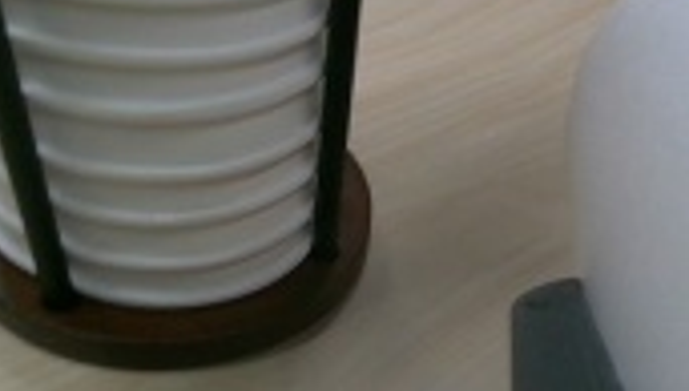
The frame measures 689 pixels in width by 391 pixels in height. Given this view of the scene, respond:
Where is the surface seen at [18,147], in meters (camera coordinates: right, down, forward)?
(-0.062, -0.009, 0.188)

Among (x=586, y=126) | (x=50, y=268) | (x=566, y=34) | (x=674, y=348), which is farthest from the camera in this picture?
(x=566, y=34)

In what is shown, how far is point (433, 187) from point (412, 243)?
29 mm

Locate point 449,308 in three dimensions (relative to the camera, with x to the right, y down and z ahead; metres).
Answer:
(0.030, 0.032, 0.243)

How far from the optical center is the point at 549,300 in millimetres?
105

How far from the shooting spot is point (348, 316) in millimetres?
239

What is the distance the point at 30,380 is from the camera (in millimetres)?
218

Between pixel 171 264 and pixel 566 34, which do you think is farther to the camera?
pixel 566 34

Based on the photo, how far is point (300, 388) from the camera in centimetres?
21.9

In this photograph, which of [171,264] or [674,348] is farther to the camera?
[171,264]

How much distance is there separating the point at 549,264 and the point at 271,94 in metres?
0.110

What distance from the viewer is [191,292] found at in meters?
0.218

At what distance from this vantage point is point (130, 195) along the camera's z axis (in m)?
0.199

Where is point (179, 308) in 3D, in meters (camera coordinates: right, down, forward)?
(-0.039, 0.028, 0.221)

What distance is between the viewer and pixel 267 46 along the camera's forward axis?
185 mm

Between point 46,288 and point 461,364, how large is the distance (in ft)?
0.331

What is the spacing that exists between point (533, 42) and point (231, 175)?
0.202 meters

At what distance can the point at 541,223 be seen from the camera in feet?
0.901

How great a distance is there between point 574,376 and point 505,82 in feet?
0.871

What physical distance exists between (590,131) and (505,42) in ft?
0.757

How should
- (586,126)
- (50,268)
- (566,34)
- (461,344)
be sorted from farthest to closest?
(566,34), (461,344), (50,268), (586,126)

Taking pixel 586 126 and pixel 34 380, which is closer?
pixel 586 126

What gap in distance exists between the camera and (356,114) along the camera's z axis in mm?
312
